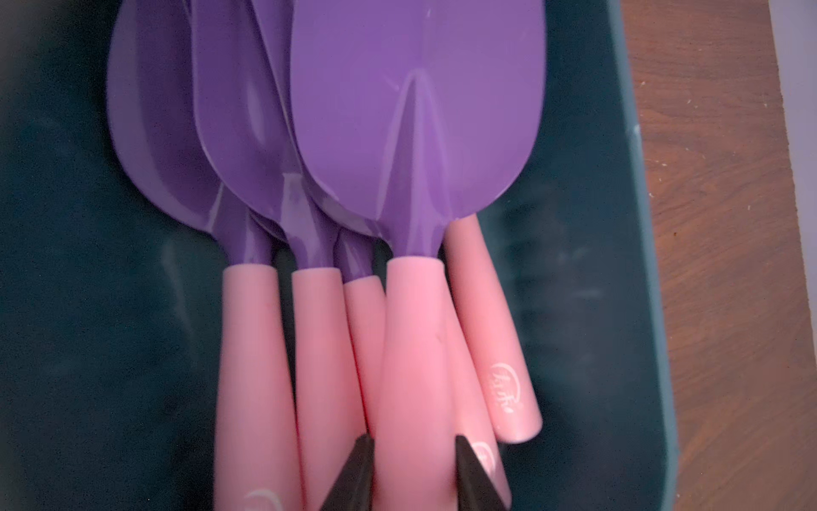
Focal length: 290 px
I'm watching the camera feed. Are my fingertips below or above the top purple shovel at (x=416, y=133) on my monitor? below
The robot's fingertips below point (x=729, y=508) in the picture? no
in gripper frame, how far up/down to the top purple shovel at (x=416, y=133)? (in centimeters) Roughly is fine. 9 up
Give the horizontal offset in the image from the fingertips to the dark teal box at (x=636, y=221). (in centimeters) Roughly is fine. 8 to the right
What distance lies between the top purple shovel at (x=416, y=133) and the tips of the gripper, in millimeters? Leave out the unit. 91
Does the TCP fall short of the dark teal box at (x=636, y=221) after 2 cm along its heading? yes
